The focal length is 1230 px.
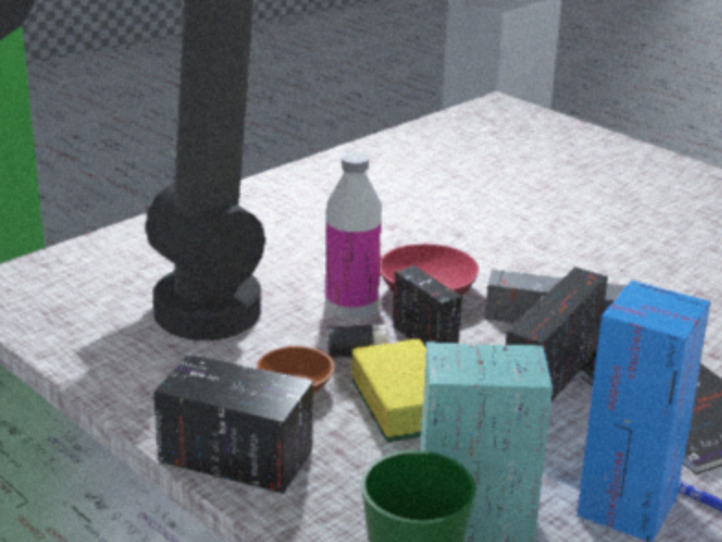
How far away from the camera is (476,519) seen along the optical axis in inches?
40.52

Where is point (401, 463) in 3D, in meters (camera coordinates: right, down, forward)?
(0.032, 0.154, 0.985)

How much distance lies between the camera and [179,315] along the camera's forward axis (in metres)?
1.31

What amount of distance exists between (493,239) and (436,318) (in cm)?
29.7

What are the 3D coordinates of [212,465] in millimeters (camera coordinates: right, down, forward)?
(-134, 175, 1112)

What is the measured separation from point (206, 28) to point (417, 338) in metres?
0.40

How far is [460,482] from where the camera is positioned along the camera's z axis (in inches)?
38.23

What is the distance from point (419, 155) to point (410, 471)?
33.87 inches

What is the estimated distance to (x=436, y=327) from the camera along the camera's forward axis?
1285 millimetres

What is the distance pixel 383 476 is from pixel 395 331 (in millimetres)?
381

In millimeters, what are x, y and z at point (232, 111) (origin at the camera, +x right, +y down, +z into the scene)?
(-130, -162, 1238)

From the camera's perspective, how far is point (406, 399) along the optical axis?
1166 mm

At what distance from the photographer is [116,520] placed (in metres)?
2.29

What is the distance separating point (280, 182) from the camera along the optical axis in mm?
1687

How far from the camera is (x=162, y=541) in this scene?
2.25m

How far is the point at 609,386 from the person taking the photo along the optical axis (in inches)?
39.76

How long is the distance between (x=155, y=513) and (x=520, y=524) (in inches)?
55.38
